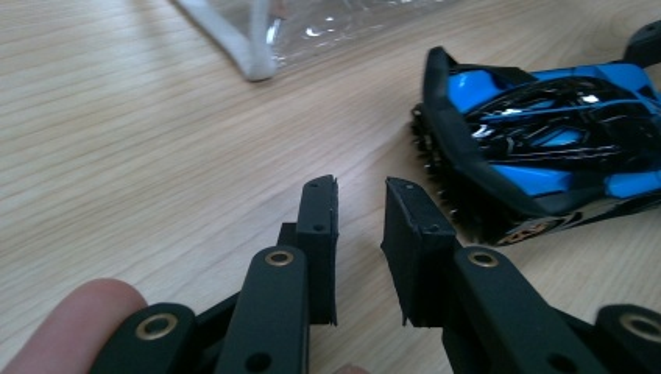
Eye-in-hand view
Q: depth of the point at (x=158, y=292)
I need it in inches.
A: 3.8 in
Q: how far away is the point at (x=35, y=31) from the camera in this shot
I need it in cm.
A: 13.6 cm
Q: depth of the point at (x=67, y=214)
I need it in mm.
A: 102 mm
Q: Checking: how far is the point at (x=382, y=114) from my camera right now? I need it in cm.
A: 14.9 cm
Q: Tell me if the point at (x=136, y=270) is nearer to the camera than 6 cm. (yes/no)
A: No
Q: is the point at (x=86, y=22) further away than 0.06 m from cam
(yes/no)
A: Yes
